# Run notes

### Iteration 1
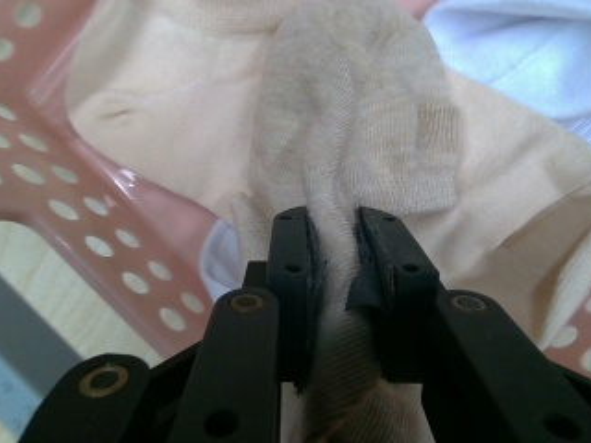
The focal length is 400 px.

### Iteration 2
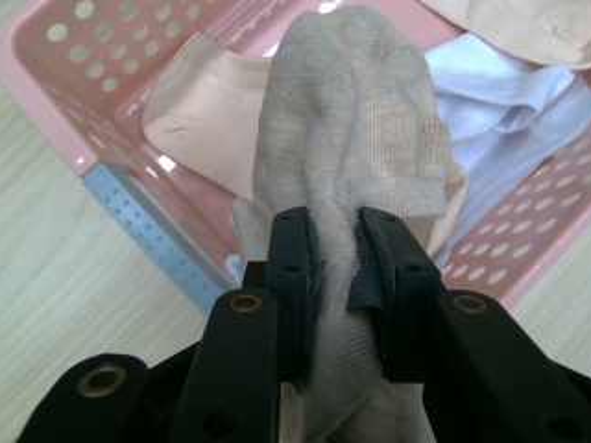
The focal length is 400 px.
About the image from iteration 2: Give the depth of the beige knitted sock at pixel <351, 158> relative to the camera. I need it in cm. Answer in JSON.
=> {"answer_cm": 9.7}
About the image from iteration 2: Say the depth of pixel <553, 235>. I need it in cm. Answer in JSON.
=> {"answer_cm": 15.6}
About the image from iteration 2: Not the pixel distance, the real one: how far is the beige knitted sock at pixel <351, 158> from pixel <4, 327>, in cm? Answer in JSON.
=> {"answer_cm": 23.0}
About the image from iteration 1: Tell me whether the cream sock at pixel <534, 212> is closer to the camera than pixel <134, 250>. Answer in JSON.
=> {"answer": true}
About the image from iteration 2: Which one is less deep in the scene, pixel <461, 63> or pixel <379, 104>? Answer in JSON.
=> {"answer": "pixel <379, 104>"}
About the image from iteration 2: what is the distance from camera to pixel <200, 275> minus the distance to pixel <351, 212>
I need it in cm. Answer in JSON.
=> {"answer_cm": 4.9}
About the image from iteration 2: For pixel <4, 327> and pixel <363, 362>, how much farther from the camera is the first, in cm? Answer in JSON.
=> {"answer_cm": 14.7}
